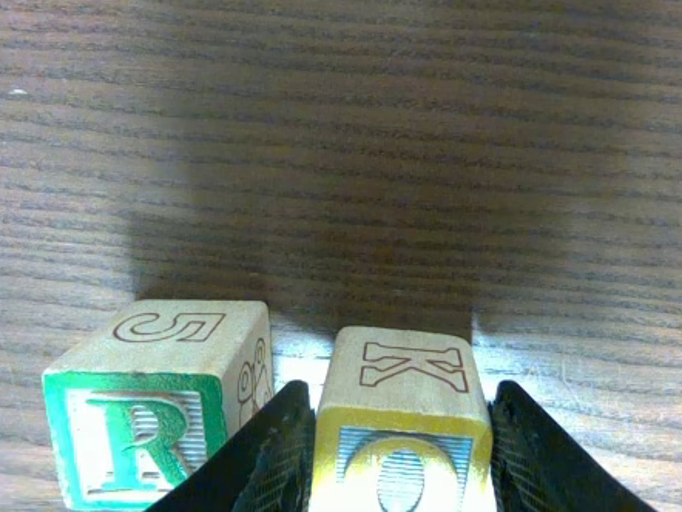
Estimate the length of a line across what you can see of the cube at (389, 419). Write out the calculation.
Real size ≈ 2.7 cm
Edge pixels: (318, 419), (489, 419)
Apparent size = 489 - 318 = 171 px
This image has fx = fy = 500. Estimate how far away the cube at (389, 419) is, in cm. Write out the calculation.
Distance from the camera = focal length * real size / apparent size = 500 * 2.7 / 171 = 7.9 cm
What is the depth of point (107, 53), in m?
0.096
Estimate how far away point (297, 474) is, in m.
0.086
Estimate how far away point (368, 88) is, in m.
0.098
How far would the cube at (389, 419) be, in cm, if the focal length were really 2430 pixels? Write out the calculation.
Distance from the camera = focal length * real size / apparent size = 2430 * 2.7 / 171 = 38.4 cm
